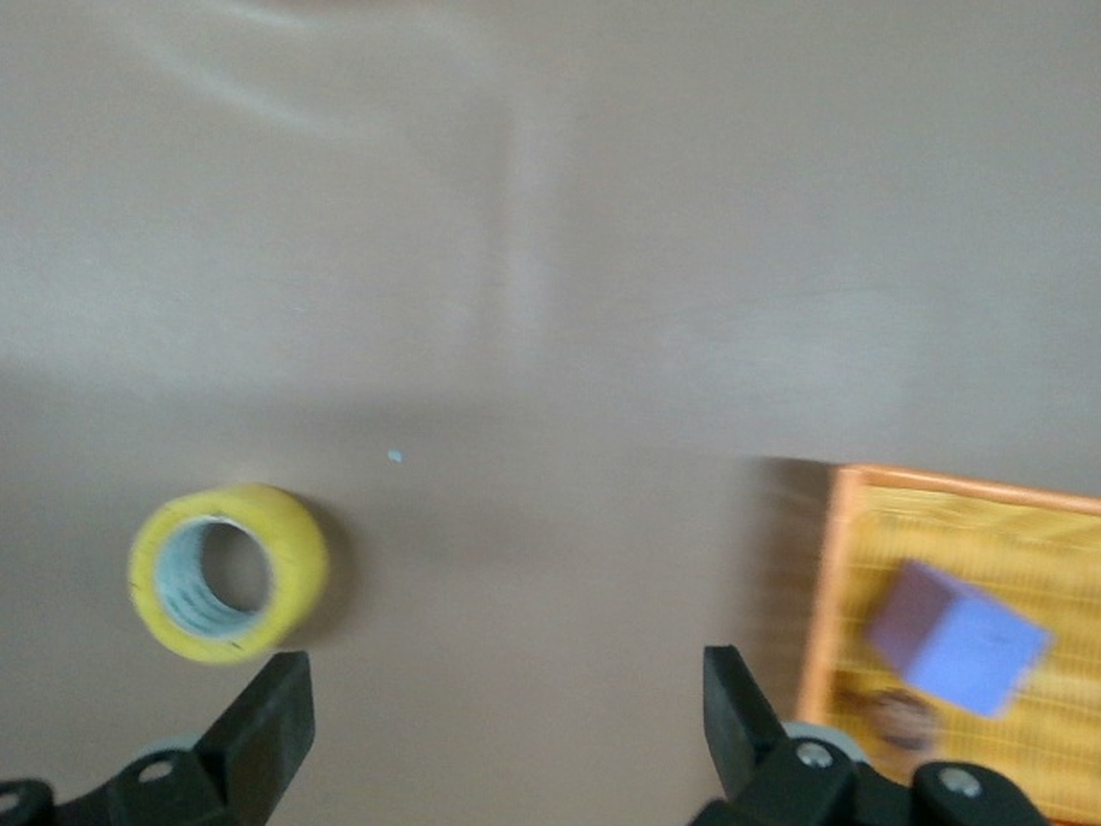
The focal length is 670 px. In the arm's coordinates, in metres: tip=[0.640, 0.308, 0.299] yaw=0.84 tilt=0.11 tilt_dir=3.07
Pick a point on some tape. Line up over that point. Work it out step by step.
Tape: at (178, 606)
Where the gripper would land: (564, 491)
Offset right in the image ≈ -0.251 m
Offset up in the image ≈ -0.069 m
Image right, in the arm's axes = (cos(yaw), sin(yaw)) = (cos(0.84), sin(0.84)) = (0.667, 0.745)
Image up, in the arm's axes = (-sin(yaw), cos(yaw)) = (-0.745, 0.667)
Move = offset right × image right + offset up × image up = -0.251 × (0.667, 0.745) + (-0.069) × (-0.745, 0.667) = (-0.116, -0.233) m
New position = tip + move = (0.640, 0.308) + (-0.116, -0.233) = (0.524, 0.075) m
Length of the move = √((-0.116)² + (-0.233)²) = 0.260 m
Already lined up (within 0.02 m)? 0.260 ≥ 0.02, so no
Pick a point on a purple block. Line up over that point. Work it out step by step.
Purple block: at (941, 632)
Where the gripper would land: (564, 491)
Offset right in the image ≈ 0.219 m
Offset up in the image ≈ -0.072 m
Image right, in the arm's axes = (cos(yaw), sin(yaw)) = (cos(0.84), sin(0.84)) = (0.667, 0.745)
Image up, in the arm's axes = (-sin(yaw), cos(yaw)) = (-0.745, 0.667)
Move = offset right × image right + offset up × image up = 0.219 × (0.667, 0.745) + (-0.072) × (-0.745, 0.667) = (0.200, 0.115) m
New position = tip + move = (0.640, 0.308) + (0.200, 0.115) = (0.840, 0.423) m
Length of the move = √(0.200² + 0.115²) = 0.231 m
Already lined up (within 0.02 m)? 0.231 ≥ 0.02, so no
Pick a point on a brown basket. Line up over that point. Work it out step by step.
Brown basket: at (1022, 542)
Where the gripper would land: (564, 491)
Offset right in the image ≈ 0.306 m
Offset up in the image ≈ -0.036 m
Image right, in the arm's axes = (cos(yaw), sin(yaw)) = (cos(0.84), sin(0.84)) = (0.667, 0.745)
Image up, in the arm's axes = (-sin(yaw), cos(yaw)) = (-0.745, 0.667)
Move = offset right × image right + offset up × image up = 0.306 × (0.667, 0.745) + (-0.036) × (-0.745, 0.667) = (0.231, 0.204) m
New position = tip + move = (0.640, 0.308) + (0.231, 0.204) = (0.871, 0.512) m
Length of the move = √(0.231² + 0.204²) = 0.308 m
Already lined up (within 0.02 m)? 0.308 ≥ 0.02, so no
